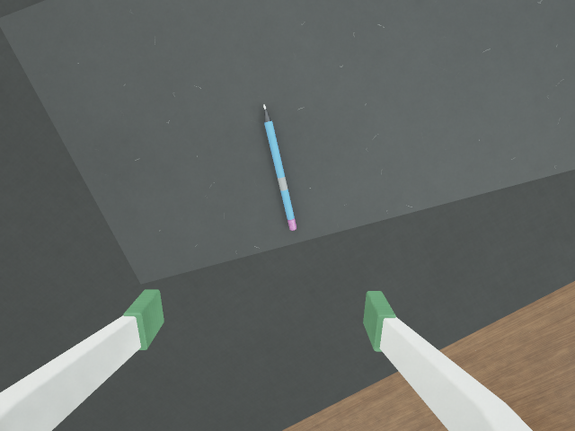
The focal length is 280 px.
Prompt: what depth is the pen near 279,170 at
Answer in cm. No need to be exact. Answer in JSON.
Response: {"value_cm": 28}

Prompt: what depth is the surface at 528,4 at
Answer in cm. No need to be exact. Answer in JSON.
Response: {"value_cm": 24}

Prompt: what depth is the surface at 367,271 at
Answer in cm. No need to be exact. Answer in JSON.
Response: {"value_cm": 32}

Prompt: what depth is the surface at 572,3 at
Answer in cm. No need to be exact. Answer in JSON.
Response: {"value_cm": 24}

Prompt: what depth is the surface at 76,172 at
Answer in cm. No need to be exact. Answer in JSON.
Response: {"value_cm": 29}

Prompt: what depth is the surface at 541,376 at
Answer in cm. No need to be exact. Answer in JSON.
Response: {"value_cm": 154}

